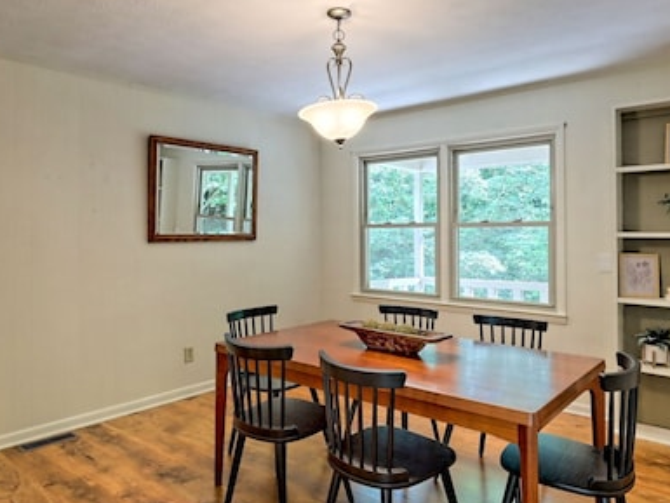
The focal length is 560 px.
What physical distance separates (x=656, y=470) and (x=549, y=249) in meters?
1.58

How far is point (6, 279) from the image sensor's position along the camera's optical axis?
3.43 m

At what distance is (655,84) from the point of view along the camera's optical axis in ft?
11.5

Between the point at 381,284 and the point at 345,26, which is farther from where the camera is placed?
the point at 381,284

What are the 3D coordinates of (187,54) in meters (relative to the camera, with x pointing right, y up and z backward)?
(-0.89, 1.19, -3.34)

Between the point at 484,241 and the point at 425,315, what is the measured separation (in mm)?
1261

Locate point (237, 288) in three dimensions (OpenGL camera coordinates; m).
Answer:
(-0.83, -0.31, -4.80)

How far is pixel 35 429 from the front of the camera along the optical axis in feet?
11.7

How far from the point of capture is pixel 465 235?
4525 mm

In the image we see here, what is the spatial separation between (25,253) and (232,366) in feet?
5.99

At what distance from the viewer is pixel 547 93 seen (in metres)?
3.98

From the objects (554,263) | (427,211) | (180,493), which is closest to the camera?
(180,493)

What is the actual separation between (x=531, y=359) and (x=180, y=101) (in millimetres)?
3198

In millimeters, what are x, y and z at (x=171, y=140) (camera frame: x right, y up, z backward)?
(-1238, 850, -4211)

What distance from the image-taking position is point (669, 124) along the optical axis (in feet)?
11.4

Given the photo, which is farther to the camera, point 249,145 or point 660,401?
point 249,145

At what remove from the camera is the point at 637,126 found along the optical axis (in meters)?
3.64

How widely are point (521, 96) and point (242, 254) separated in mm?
2587

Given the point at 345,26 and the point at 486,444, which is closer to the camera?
the point at 345,26

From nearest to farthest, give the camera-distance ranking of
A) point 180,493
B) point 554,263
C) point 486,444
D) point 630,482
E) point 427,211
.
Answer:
point 630,482
point 180,493
point 486,444
point 554,263
point 427,211

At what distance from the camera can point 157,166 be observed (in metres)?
4.15

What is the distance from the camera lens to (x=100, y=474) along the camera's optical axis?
3.08m

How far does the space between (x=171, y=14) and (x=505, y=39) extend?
1.80m
